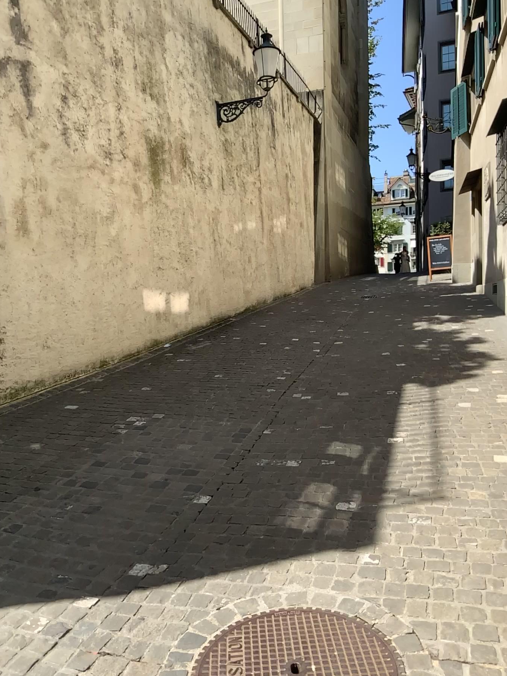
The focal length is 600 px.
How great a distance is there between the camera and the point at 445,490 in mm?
3365

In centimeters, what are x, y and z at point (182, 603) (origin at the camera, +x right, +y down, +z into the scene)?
(-30, 111, 253)

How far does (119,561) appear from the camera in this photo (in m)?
2.90

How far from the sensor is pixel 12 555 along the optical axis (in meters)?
2.97

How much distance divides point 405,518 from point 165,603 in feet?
4.20

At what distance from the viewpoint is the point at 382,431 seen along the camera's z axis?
14.6 feet

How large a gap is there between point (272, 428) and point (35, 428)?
197cm

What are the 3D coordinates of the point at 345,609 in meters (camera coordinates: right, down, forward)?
(0.37, 1.08, 2.41)

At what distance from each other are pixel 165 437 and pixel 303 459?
3.98ft

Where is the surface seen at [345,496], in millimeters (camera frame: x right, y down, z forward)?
(522, 896, 3426)

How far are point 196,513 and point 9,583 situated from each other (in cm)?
102

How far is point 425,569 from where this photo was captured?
103 inches

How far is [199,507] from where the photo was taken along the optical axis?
345cm

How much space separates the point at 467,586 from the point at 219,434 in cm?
253

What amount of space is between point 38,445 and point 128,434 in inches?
26.7

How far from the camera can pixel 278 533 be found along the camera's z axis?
308 centimetres

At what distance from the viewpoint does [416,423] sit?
179 inches

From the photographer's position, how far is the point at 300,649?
221 centimetres
